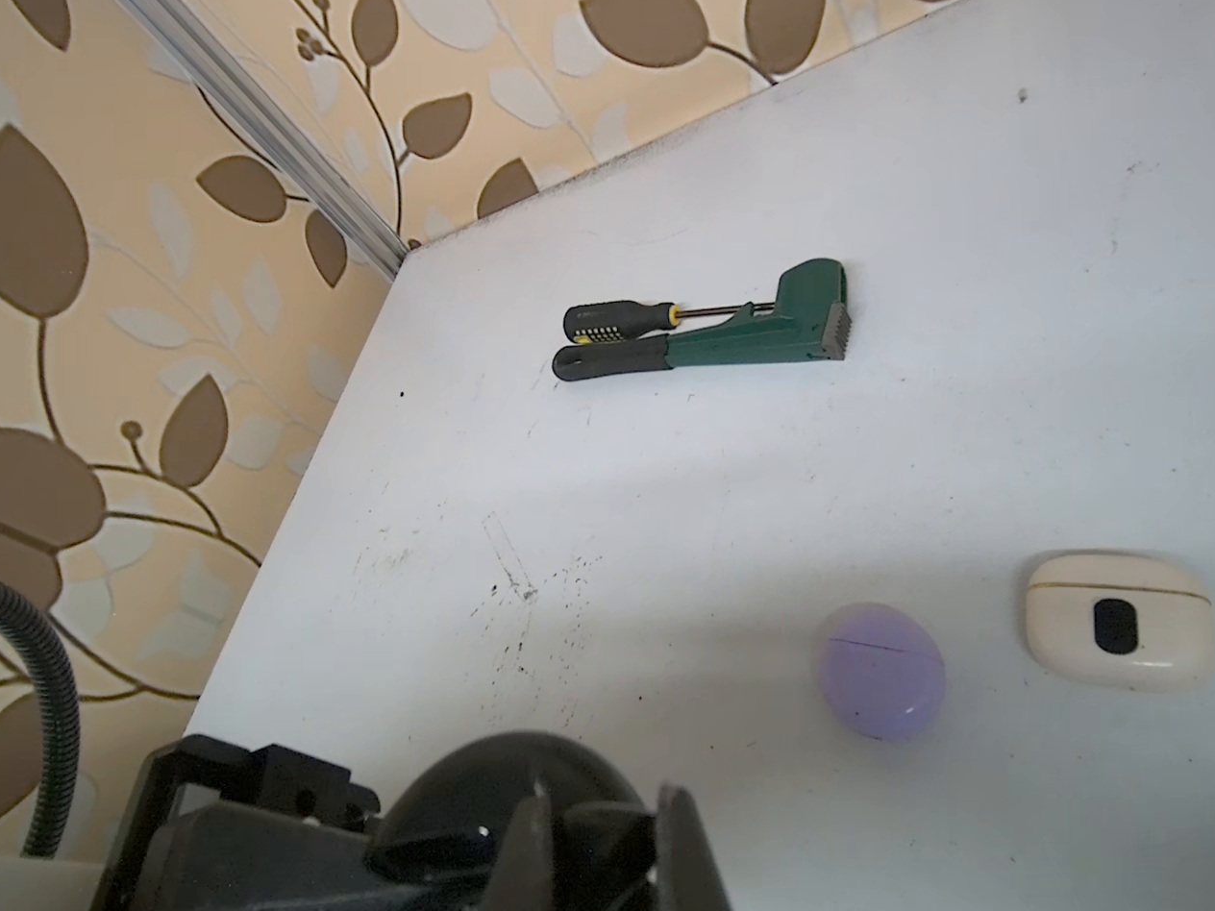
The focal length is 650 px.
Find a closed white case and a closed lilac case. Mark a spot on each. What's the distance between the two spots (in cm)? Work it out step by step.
Closed white case: pixel (1120, 634), depth ≈ 22.8 cm
Closed lilac case: pixel (882, 670), depth ≈ 27.7 cm
Difference in the image plane ≈ 6.7 cm
Depth difference = 27.7 - 22.8 = 4.9 cm
Straight-line distance = √(difference in the image plane² + depth difference²) = √(6.7² + 4.9²) = 8.3 cm
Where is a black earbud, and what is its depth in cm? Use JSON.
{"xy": [605, 849], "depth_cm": 9.3}
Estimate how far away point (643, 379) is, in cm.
46.2
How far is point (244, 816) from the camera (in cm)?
13.8
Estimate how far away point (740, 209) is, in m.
0.50
